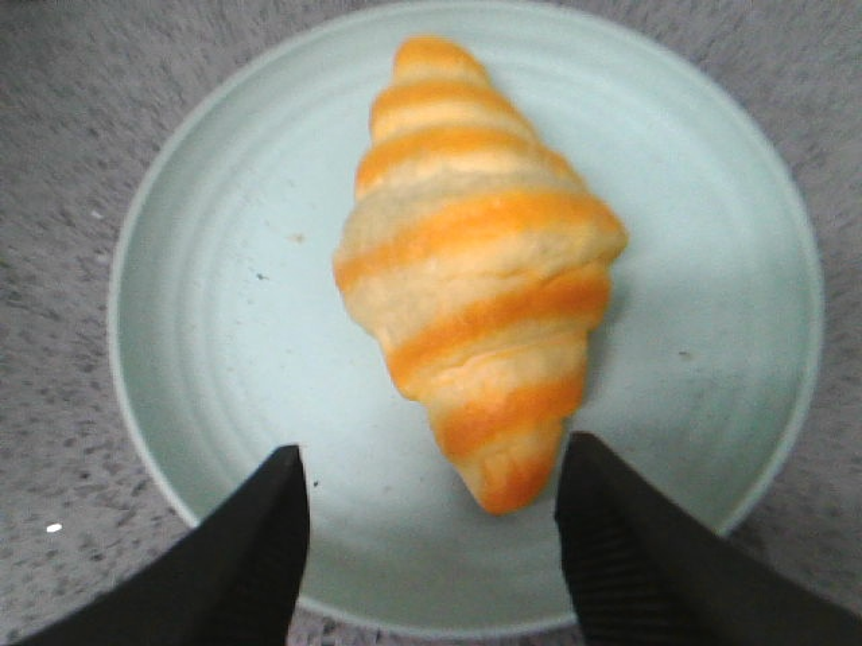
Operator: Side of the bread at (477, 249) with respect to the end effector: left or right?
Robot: right
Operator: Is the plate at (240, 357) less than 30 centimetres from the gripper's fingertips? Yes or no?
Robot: yes
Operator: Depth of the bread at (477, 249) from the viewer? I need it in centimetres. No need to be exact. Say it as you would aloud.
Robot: seventeen centimetres
